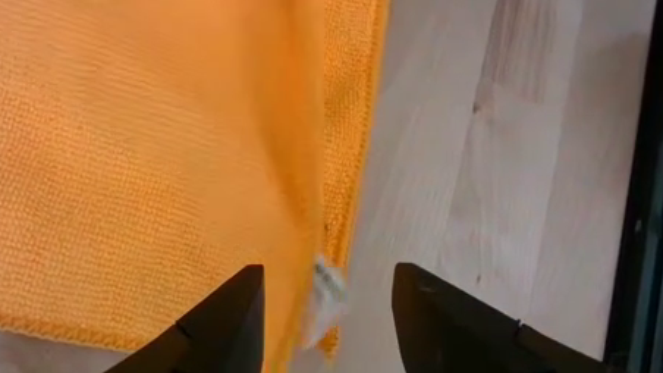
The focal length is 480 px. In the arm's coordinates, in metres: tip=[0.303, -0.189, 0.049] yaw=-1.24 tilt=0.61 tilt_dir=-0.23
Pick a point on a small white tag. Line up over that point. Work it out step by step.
Small white tag: at (320, 291)
Where the gripper would land: (255, 287)
Offset right in the image ~ 0.022 m
Offset up in the image ~ -0.001 m
Image right, in the arm's axes = (cos(yaw), sin(yaw)) = (cos(-1.24), sin(-1.24)) = (0.325, -0.946)
Image up, in the arm's axes = (-sin(yaw), cos(yaw)) = (0.946, 0.325)
Move = offset right * image right + offset up * image up = 0.022 * (0.325, -0.946) + (-0.001) * (0.946, 0.325) = (0.006, -0.021) m
New position = tip + move = (0.303, -0.189) + (0.006, -0.021) = (0.309, -0.210) m
Distance to move = sqrt(0.006**2 + (-0.021)**2) = 0.022 m
Lined up before moving (within 0.02 m)? 0.022 >= 0.02, so no
